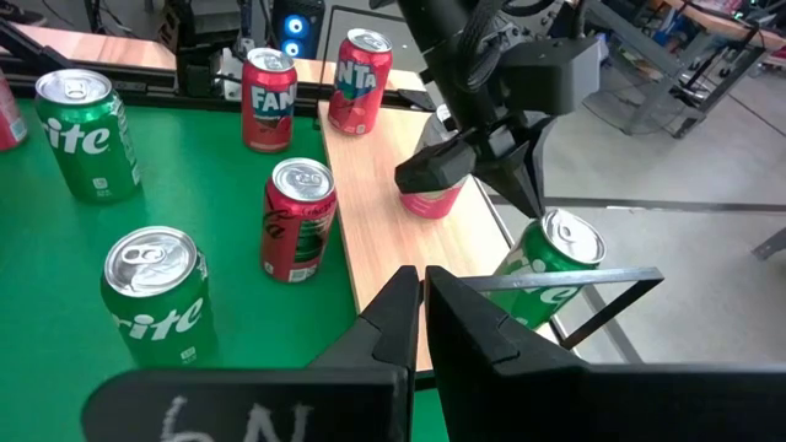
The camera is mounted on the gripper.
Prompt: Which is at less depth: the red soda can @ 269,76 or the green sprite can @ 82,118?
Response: green sprite can

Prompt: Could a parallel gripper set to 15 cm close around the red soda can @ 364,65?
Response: yes

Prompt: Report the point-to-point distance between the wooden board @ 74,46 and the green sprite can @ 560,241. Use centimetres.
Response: 71.1

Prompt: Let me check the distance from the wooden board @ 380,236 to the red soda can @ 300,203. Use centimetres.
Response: 11.9

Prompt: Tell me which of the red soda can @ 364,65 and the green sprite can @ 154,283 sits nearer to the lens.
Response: green sprite can

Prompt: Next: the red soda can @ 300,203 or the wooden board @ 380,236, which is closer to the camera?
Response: red soda can

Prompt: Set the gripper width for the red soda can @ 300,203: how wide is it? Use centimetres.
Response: 6.0

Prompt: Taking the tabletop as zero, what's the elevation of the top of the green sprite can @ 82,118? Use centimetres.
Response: 12.1

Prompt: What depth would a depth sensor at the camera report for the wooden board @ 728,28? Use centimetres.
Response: 238.6

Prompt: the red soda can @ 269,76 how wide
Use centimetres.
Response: 6.1

